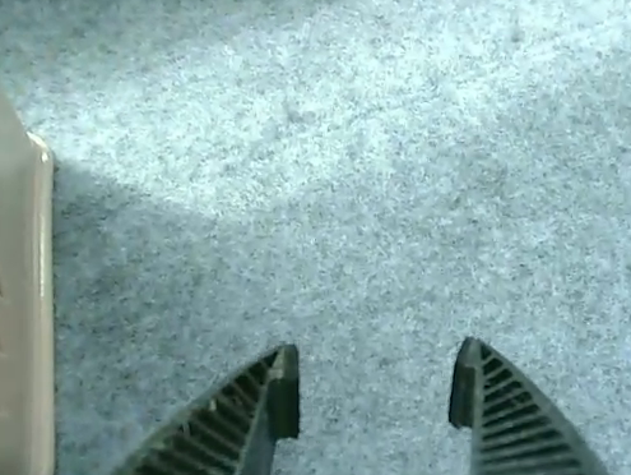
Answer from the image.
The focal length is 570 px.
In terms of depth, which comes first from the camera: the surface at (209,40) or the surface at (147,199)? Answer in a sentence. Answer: The surface at (147,199) is closest.
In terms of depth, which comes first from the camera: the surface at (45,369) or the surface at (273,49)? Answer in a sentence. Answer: The surface at (45,369) is closest.
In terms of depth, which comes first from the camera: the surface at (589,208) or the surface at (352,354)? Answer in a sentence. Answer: The surface at (352,354) is closest.
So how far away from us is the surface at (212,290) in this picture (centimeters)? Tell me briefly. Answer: Estimated at 19.2 cm.
